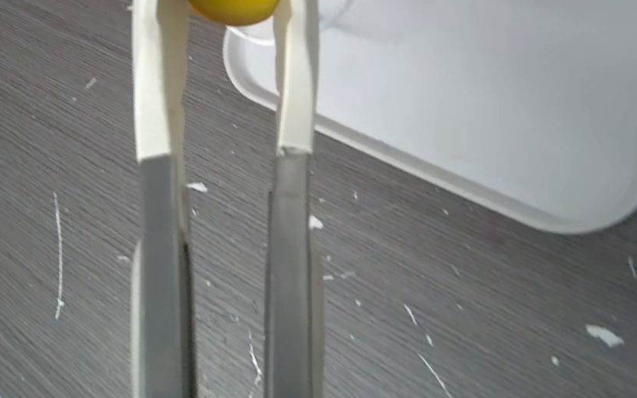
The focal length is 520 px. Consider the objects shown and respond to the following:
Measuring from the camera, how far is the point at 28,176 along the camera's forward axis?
0.342 m

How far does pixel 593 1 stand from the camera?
26.9 cm

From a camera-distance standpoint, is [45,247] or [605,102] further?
[45,247]

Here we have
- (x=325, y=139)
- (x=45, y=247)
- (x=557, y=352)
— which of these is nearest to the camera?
(x=557, y=352)

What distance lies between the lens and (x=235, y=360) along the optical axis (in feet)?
0.953

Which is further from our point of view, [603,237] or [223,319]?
[223,319]

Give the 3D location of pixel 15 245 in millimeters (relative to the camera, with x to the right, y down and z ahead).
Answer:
(-212, 31, 338)

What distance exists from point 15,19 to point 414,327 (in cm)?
35.2

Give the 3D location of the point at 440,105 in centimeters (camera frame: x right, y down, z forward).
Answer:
(6.0, -4.6, 27.9)

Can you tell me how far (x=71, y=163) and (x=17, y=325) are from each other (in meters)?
0.107

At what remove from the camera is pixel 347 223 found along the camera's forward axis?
285 millimetres

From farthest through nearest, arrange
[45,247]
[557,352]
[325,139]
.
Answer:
1. [45,247]
2. [325,139]
3. [557,352]

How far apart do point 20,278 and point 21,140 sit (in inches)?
3.65

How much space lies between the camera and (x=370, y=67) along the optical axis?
0.953 feet

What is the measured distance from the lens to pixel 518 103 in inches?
10.68

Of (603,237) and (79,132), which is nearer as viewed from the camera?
(603,237)

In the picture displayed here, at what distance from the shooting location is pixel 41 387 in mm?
318

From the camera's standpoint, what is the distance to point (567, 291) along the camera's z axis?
0.259 m

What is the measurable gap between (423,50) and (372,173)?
67 millimetres

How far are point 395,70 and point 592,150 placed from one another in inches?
3.82

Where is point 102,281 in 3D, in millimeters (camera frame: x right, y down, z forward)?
(-138, 49, 317)

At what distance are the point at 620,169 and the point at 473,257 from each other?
7.2cm

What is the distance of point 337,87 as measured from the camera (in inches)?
11.56
